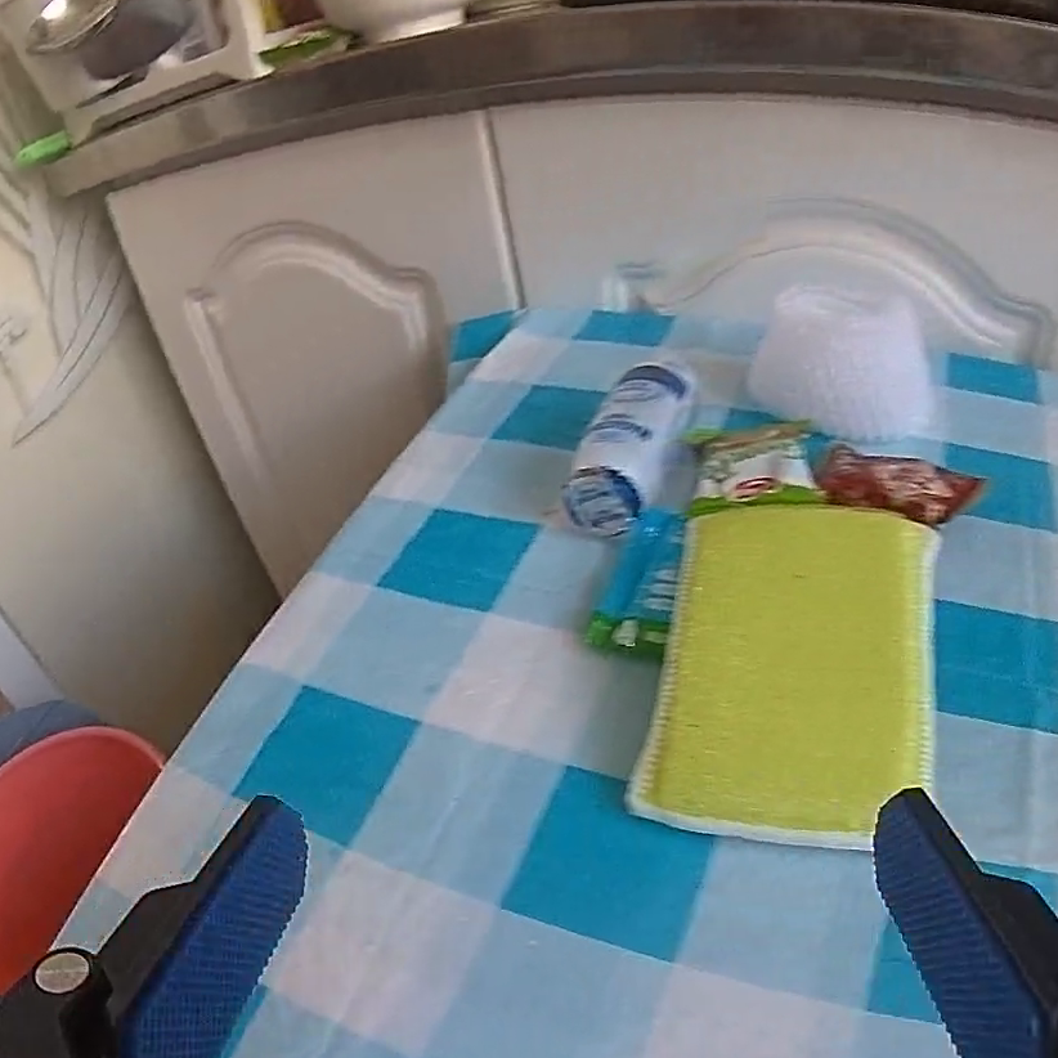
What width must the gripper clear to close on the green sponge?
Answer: 9cm wide.
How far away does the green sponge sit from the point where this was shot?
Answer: Roughly 23cm from the viewpoint.
